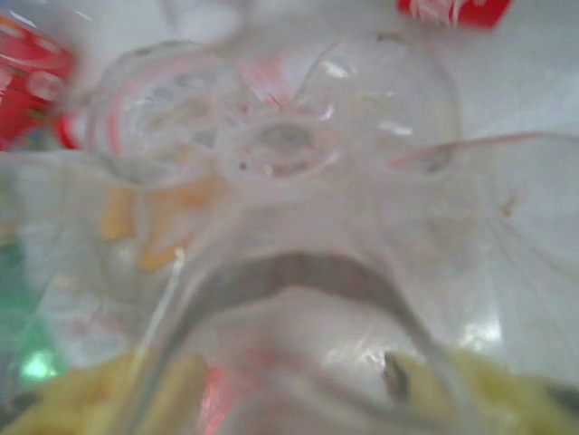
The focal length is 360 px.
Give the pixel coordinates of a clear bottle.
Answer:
(308, 335)

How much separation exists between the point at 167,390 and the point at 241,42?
0.207 meters

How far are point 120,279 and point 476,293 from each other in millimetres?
203

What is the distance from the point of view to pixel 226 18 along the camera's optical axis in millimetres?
218

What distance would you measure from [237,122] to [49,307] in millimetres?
163

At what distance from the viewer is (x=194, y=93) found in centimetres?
22.0

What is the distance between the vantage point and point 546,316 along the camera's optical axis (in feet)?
0.597

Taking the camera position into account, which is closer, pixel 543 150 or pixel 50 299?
pixel 543 150

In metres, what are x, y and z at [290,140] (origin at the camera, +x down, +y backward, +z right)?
(-0.046, -0.207, 0.003)

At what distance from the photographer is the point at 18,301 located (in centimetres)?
21.9

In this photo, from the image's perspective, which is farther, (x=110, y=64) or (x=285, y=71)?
(x=110, y=64)

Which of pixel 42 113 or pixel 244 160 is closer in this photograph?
pixel 244 160

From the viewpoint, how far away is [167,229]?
21.4 cm

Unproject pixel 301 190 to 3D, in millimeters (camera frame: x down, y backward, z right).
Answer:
(-16, -206, 9)

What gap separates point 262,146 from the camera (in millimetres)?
210

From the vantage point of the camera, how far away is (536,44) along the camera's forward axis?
0.587 ft

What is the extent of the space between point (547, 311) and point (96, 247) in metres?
0.258

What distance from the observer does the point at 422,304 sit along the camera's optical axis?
190 mm
